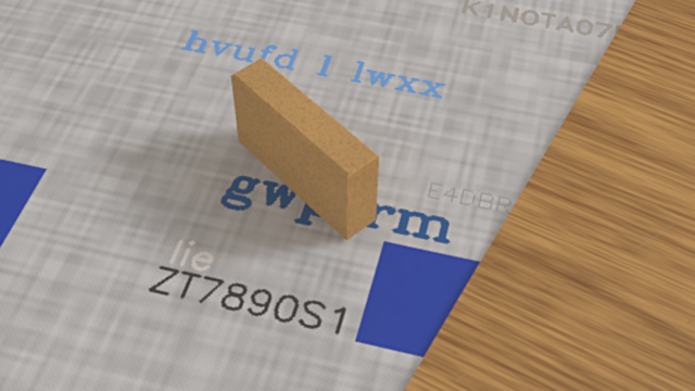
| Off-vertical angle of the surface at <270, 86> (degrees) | 90° |
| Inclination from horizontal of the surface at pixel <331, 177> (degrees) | 90° |
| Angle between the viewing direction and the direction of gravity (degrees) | 39° |
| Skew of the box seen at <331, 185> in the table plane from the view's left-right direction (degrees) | 48° |
